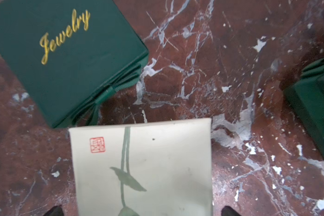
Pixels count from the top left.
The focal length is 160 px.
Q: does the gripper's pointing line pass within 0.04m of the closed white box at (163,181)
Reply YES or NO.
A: YES.
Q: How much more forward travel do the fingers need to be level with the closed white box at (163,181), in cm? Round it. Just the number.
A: 1
